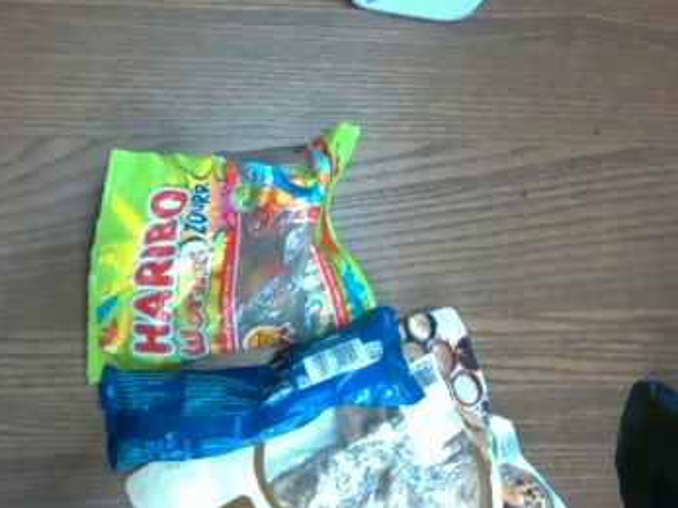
- How far ahead of the fingertips is the blue packet seen at (184,415), measured along the gripper's pointing direction in cm?
- 19.6 cm.
- right of the claw: the blue packet seen at (184,415)?
- No.
